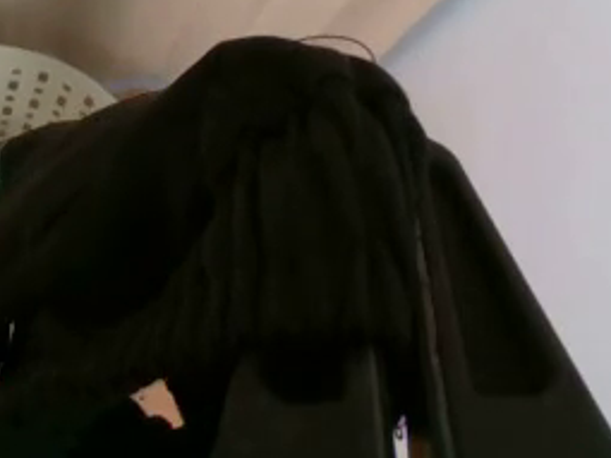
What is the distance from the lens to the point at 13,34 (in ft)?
4.155

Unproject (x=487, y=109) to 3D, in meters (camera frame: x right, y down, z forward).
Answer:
(0.245, -0.161, 1.040)

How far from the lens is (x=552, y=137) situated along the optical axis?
3.030 feet

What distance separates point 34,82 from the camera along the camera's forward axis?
1.082 metres

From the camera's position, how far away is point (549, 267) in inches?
35.35

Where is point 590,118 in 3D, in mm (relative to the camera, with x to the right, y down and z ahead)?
(322, -124, 871)

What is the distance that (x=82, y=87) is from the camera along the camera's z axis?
3.545 feet

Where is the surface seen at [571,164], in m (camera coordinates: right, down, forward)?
(0.306, -0.075, 0.890)

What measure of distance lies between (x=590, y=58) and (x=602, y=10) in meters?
0.056

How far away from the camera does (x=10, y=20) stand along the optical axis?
1232mm

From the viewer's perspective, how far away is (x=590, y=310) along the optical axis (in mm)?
835

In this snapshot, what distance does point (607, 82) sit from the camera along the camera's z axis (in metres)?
0.855

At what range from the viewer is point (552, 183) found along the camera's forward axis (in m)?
0.913
